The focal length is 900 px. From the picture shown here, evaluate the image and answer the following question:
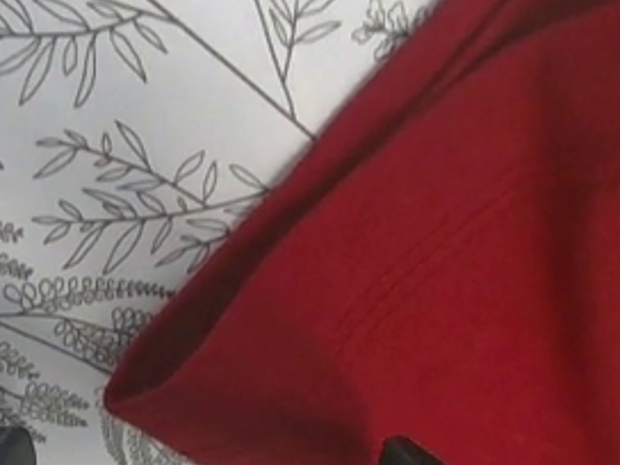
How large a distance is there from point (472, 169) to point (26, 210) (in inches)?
2.89

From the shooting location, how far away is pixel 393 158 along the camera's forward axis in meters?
0.149

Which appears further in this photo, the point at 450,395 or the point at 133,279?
the point at 450,395

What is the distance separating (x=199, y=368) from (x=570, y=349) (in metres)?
0.074

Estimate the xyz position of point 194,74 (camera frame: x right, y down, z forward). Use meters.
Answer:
(-0.018, -0.024, 0.139)

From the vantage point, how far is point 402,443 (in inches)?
5.35

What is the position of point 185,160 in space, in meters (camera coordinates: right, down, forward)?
(-0.020, -0.011, 0.143)

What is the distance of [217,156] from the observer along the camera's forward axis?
144 millimetres

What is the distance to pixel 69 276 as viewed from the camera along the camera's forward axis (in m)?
0.142

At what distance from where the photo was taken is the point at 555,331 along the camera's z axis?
17.2cm

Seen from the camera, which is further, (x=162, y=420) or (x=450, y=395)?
(x=450, y=395)

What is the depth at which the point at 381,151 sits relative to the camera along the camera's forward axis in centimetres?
14.8

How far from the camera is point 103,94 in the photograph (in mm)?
135

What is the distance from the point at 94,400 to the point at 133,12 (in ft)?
0.213

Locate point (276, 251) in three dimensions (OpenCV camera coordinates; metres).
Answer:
(-0.005, 0.003, 0.144)

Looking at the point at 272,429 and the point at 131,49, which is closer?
the point at 131,49

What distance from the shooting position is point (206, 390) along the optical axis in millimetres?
145

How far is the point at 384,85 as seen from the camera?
0.149 meters

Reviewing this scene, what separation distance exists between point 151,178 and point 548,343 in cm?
8.2

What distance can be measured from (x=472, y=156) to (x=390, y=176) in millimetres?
15

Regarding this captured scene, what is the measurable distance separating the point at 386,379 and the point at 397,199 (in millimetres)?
35
